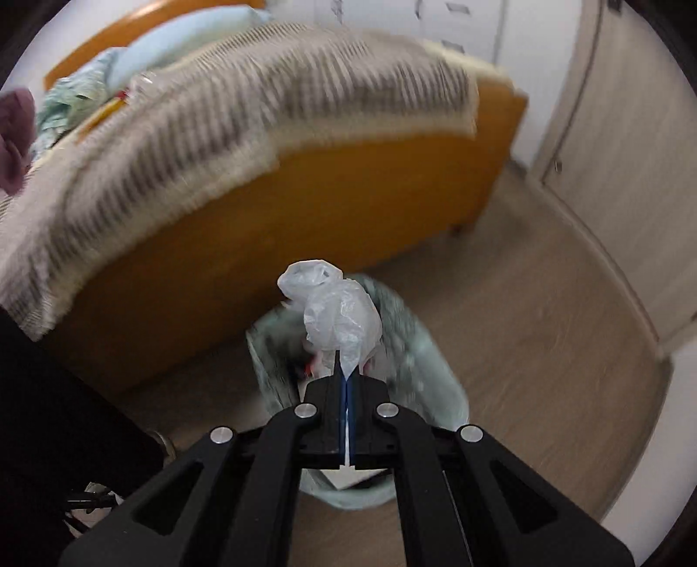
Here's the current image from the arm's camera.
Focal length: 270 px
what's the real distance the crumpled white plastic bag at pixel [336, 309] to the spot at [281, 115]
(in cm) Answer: 21 centimeters
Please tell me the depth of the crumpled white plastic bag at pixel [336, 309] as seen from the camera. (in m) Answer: 0.13 meters
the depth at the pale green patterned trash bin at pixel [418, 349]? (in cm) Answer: 31 centimeters
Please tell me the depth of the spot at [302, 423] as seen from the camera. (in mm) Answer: 74 millimeters
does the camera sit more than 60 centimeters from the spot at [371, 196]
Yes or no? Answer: no
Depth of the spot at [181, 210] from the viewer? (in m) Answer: 0.23 meters
